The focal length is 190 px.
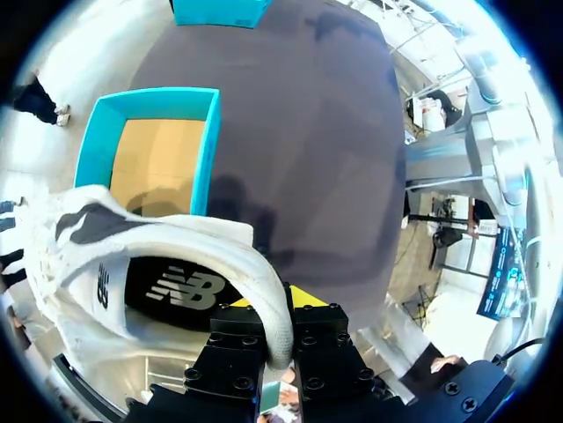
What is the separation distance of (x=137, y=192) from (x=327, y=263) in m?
0.535

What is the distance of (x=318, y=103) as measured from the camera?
0.462 metres

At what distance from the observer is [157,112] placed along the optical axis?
314 millimetres

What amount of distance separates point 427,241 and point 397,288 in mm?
732

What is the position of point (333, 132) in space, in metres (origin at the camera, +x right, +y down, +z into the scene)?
(0.153, -0.237, 0.480)

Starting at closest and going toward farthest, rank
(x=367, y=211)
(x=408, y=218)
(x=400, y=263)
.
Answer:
(x=367, y=211), (x=408, y=218), (x=400, y=263)

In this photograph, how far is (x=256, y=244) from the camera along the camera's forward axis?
0.442 meters

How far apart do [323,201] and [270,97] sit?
316 mm

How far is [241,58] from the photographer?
1.282ft

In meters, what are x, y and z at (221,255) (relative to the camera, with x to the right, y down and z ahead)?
(-0.026, 0.017, 0.078)

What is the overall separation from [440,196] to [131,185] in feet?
9.798

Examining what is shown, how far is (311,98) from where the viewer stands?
1.496 ft

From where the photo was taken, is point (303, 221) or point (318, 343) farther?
point (303, 221)

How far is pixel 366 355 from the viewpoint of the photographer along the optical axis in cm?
165.7

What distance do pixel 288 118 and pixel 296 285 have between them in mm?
444

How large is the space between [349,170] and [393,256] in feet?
1.187

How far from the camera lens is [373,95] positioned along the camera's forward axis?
0.519 metres

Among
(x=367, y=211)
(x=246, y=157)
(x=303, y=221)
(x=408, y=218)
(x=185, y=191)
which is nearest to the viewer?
(x=185, y=191)

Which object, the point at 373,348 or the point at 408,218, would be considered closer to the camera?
the point at 408,218

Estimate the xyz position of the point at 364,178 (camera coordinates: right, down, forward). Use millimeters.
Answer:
(256, -113, 518)

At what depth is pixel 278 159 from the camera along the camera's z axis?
44.3 cm

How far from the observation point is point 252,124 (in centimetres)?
41.9

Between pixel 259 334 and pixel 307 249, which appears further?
pixel 307 249
